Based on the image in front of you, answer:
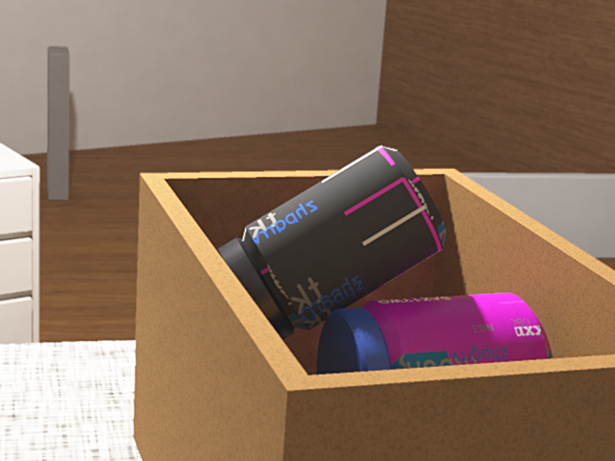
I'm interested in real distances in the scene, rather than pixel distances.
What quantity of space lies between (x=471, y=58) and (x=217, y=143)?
94.4cm

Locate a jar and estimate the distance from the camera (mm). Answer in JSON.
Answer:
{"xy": [336, 241], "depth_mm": 609}

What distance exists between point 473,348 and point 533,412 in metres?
0.11

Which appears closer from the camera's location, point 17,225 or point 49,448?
point 49,448

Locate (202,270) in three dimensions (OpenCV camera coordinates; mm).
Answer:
(-49, 19, 572)

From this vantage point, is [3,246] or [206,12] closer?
[3,246]

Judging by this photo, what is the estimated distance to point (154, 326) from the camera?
0.69 meters

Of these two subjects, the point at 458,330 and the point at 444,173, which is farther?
the point at 444,173

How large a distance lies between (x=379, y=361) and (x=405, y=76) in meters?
4.14

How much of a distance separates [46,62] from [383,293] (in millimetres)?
3377

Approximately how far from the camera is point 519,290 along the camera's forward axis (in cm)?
67.6

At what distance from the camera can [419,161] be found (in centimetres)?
429.7

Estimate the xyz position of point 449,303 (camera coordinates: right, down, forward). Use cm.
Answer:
(7.1, 3.6, 61.6)

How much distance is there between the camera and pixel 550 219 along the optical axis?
3304mm

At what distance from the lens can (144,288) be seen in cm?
71.5

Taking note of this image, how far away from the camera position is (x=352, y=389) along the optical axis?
45.5 centimetres

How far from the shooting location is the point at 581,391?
48.8 cm

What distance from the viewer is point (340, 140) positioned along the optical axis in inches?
178.12
